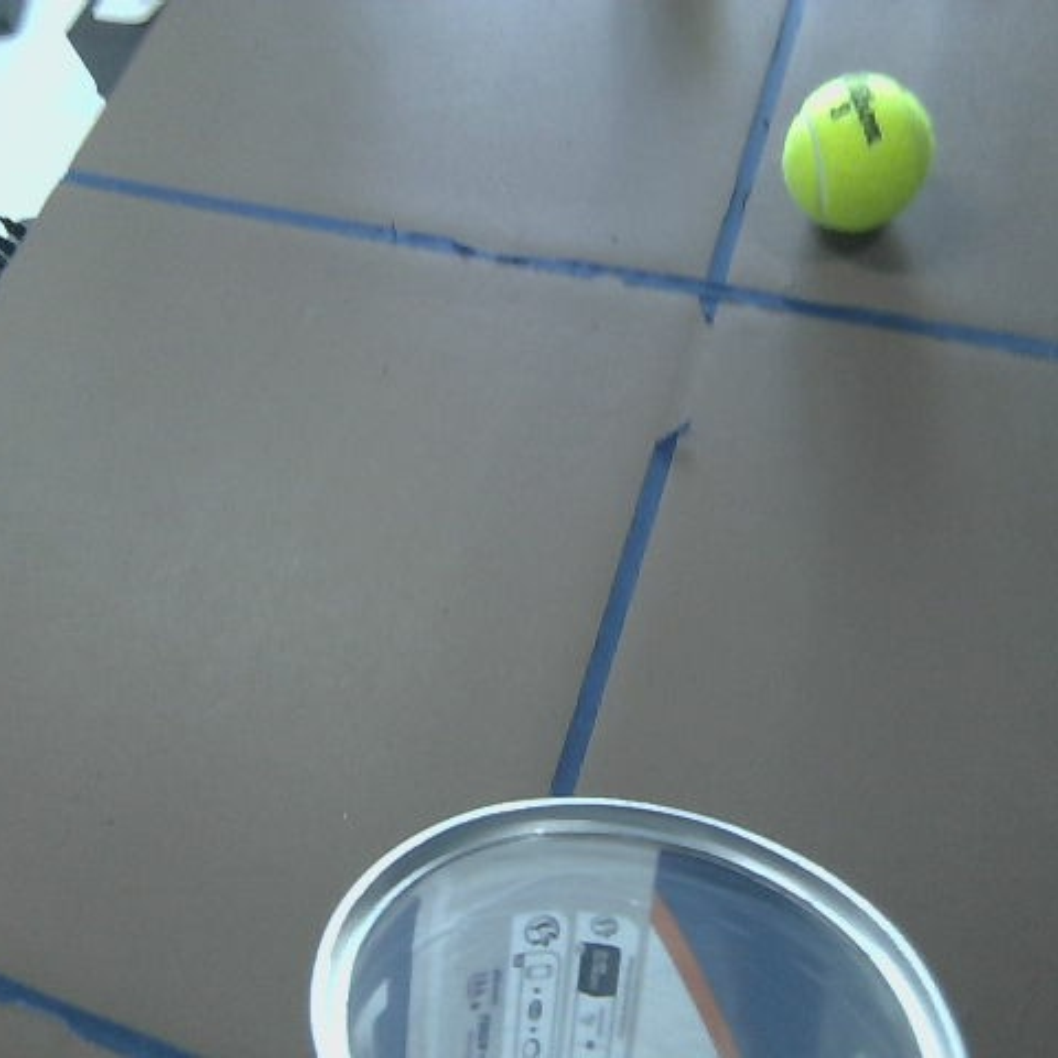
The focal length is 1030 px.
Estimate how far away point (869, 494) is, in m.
0.458
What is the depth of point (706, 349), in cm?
50.4
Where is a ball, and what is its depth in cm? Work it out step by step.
Pixel: (858, 148)
Edges: (807, 101), (906, 201)
Apparent size = √((906 − 807)² + (201 − 101)²) = 141 px
True size ≈ 6.7 cm
Distance from the camera = focal length × true size / apparent size = 1030 × 6.7 / 141 = 48.9 cm
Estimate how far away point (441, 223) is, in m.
0.565
